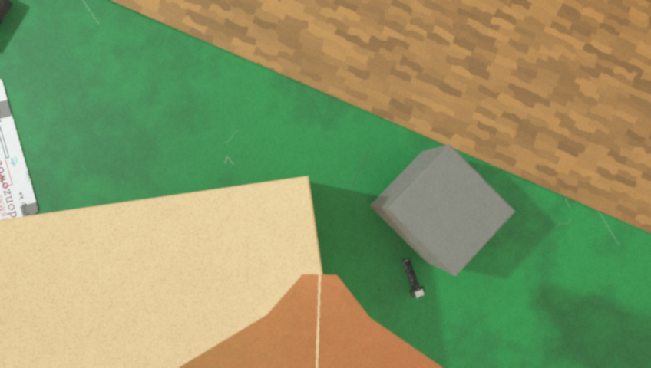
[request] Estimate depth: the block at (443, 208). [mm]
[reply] 242 mm
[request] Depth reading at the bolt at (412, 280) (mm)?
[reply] 284 mm
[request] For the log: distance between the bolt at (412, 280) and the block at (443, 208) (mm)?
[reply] 64 mm
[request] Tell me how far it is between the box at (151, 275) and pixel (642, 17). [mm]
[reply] 1634 mm
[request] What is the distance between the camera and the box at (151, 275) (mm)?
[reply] 202 mm
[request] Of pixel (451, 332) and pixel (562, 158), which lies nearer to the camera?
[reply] pixel (451, 332)
